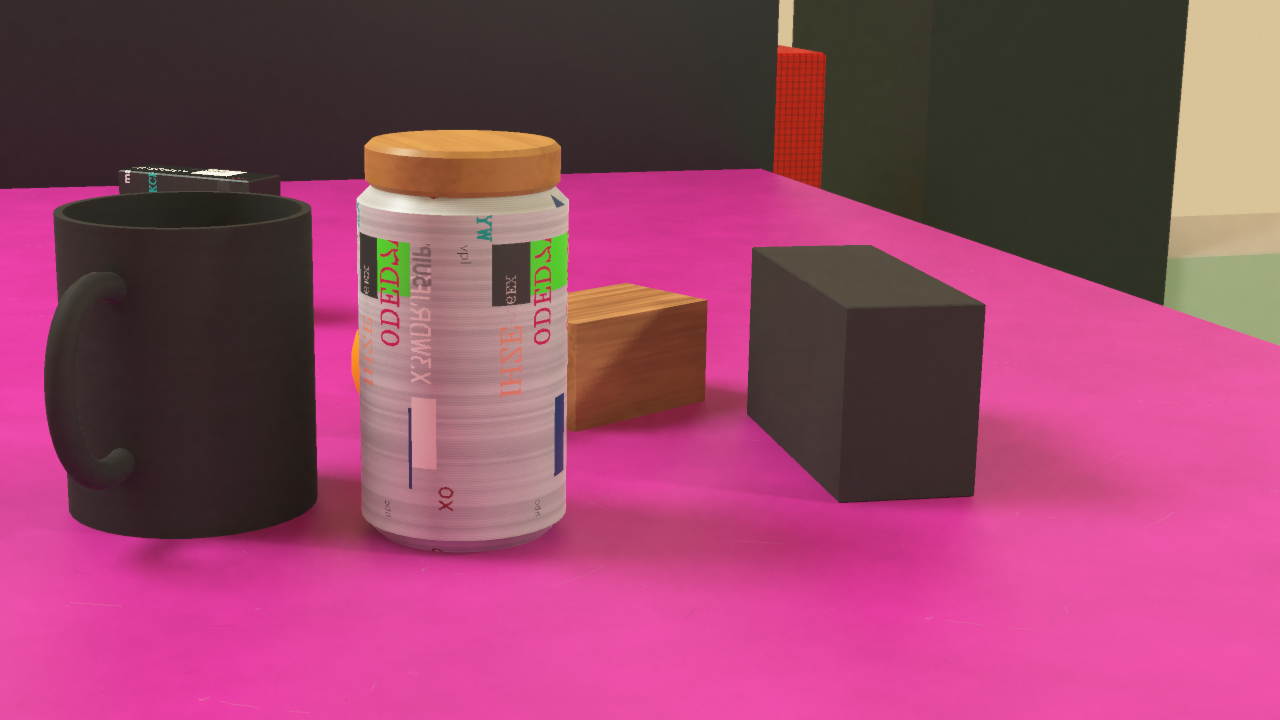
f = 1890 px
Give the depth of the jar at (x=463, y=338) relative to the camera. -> around 0.617 m
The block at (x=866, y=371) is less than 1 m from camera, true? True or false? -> true
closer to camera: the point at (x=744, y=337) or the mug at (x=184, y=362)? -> the mug at (x=184, y=362)
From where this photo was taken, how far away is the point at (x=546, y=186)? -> around 0.625 m
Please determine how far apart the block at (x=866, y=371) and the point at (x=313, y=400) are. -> around 0.201 m
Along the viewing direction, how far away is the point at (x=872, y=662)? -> around 0.552 m
